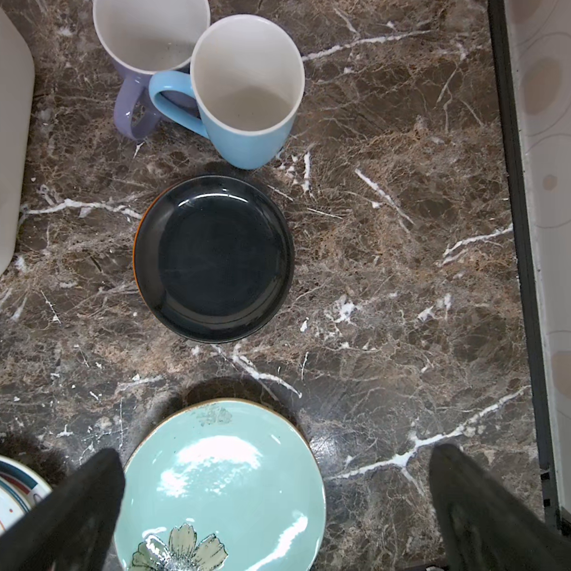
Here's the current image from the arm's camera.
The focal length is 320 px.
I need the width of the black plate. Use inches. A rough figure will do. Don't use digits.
Six inches.

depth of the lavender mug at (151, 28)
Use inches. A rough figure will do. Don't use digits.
Twelve inches.

